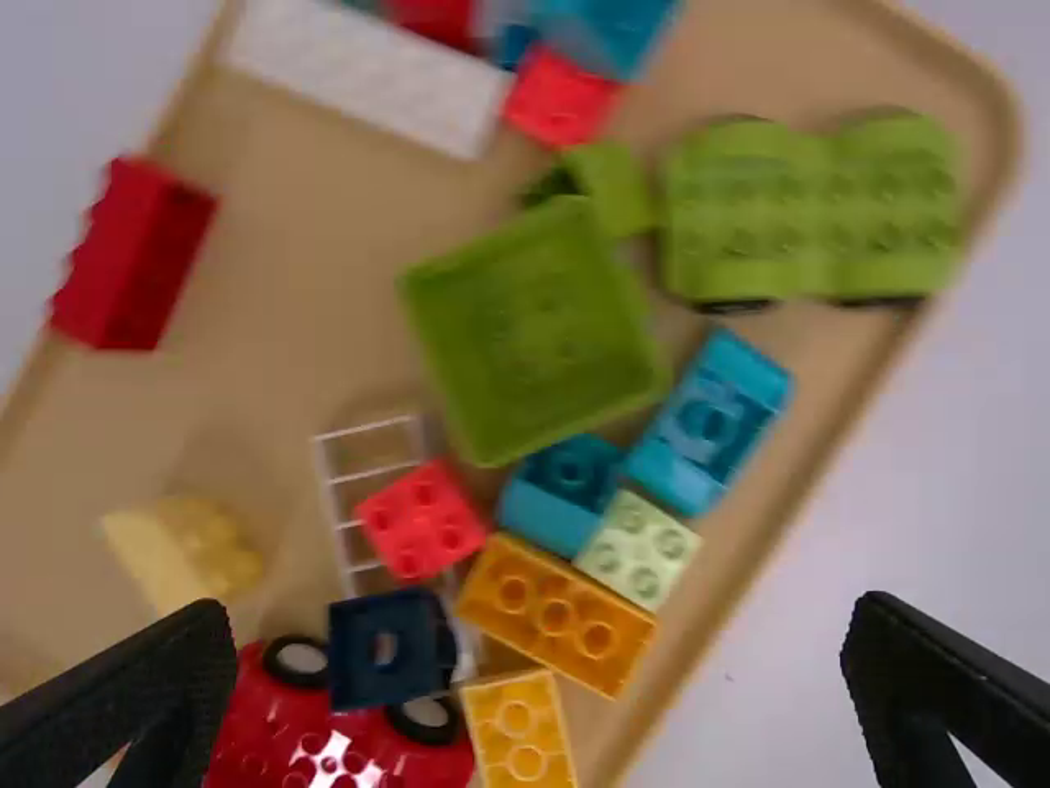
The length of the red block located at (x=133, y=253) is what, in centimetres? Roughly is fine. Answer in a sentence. It's about 6 centimeters long.
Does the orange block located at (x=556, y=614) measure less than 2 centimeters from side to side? no
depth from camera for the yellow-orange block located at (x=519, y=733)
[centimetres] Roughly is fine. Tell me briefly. Around 22 centimeters.
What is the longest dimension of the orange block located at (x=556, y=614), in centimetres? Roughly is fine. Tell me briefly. 6 centimeters.
